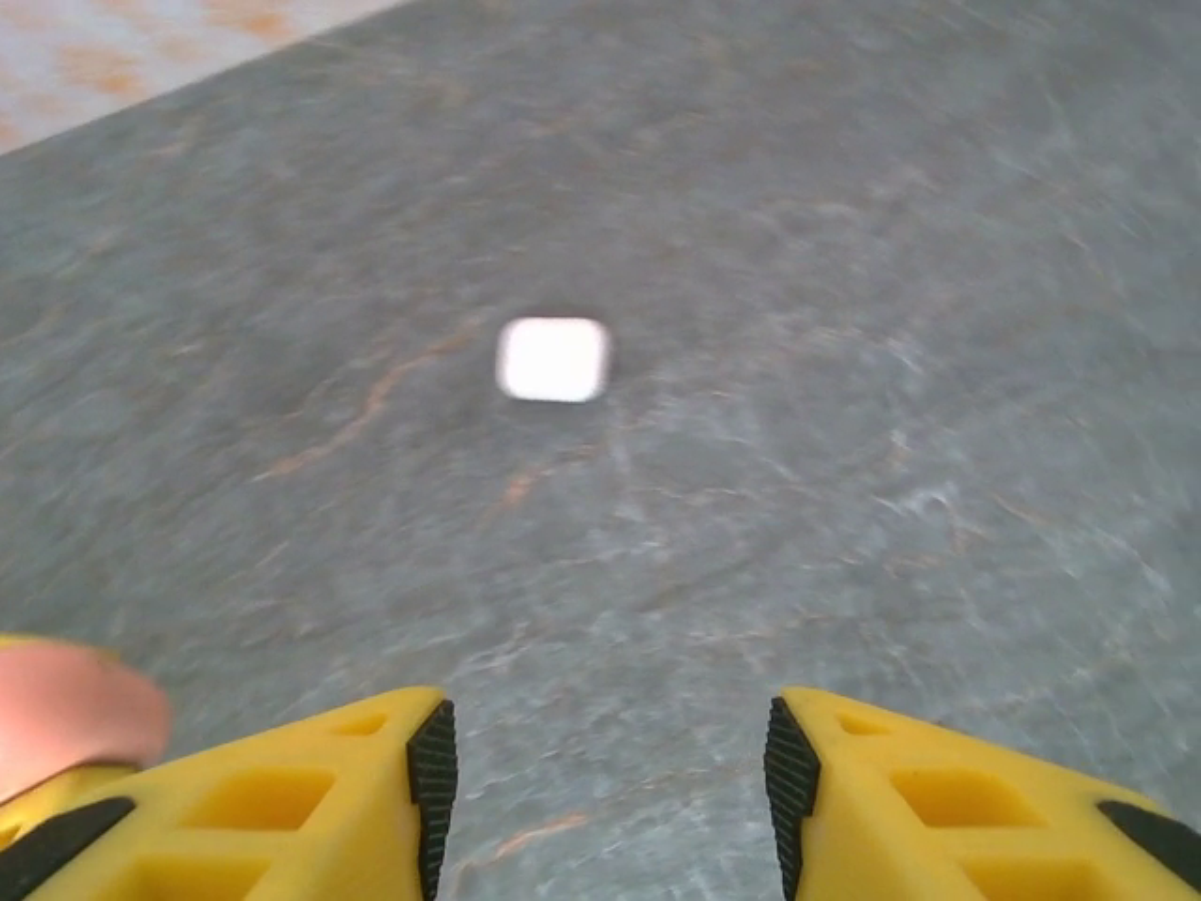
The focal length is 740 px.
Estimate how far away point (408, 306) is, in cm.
44.8
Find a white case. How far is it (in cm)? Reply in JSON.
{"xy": [552, 357], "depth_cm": 38.4}
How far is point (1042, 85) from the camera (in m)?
0.34
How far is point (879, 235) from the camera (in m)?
0.36
